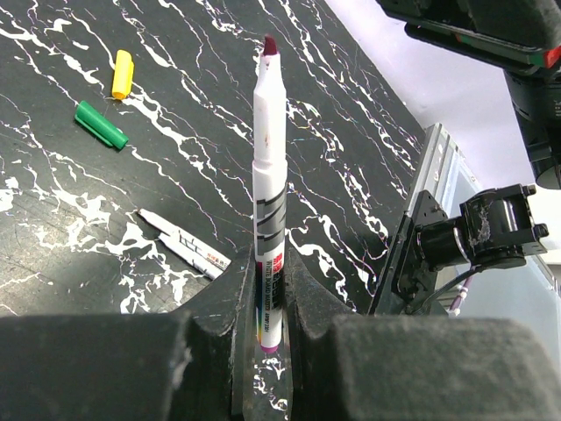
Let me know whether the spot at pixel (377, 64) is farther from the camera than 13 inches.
yep
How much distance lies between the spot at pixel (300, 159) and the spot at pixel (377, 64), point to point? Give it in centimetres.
31.3 centimetres
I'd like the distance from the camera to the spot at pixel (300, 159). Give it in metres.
0.391 metres
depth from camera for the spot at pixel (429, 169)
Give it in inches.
22.6 inches
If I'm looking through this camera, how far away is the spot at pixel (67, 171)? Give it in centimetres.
24.1 centimetres
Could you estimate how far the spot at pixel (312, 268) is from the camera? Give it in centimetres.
35.2 centimetres
